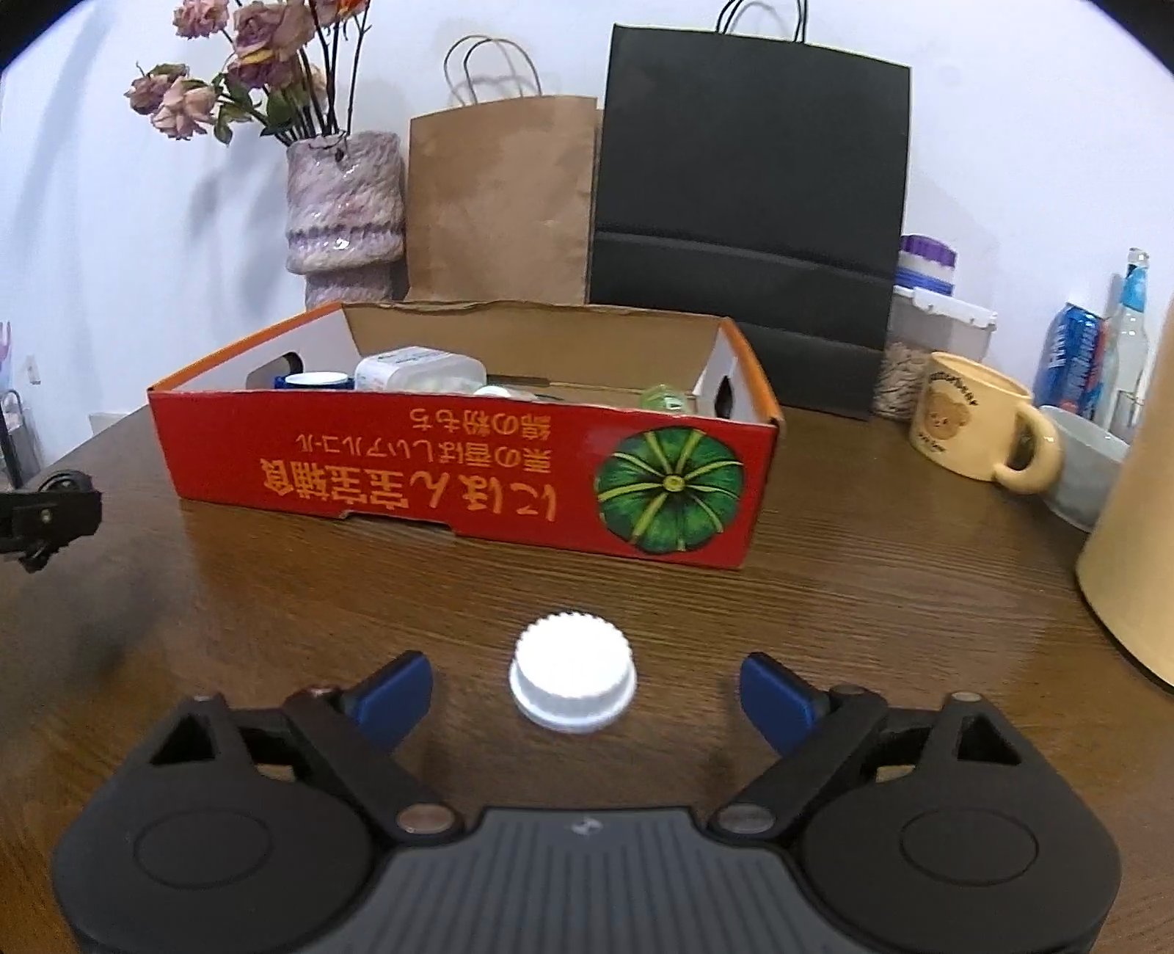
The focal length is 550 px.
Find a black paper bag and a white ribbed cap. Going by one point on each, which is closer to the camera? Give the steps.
Black paper bag: at (752, 180), depth ≈ 35.5 cm
White ribbed cap: at (572, 674), depth ≈ 16.4 cm
Comparison: 16.4 < 35.5
Closer to the camera: white ribbed cap
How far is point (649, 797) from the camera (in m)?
0.145
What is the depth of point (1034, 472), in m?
0.299
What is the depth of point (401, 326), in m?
0.422
